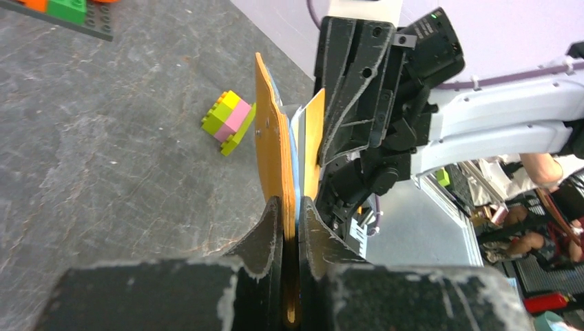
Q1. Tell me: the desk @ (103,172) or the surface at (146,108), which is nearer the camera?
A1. desk @ (103,172)

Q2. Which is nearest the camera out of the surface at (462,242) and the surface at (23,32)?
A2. surface at (23,32)

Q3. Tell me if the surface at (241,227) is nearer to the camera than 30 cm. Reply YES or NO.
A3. NO

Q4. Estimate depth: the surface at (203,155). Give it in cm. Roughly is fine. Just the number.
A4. 37

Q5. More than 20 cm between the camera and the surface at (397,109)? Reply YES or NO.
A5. YES

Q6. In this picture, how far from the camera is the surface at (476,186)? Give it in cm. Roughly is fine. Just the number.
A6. 123

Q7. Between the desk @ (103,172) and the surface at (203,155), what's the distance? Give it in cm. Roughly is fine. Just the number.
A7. 11

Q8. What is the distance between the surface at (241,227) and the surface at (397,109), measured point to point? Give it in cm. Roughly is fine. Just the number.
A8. 23

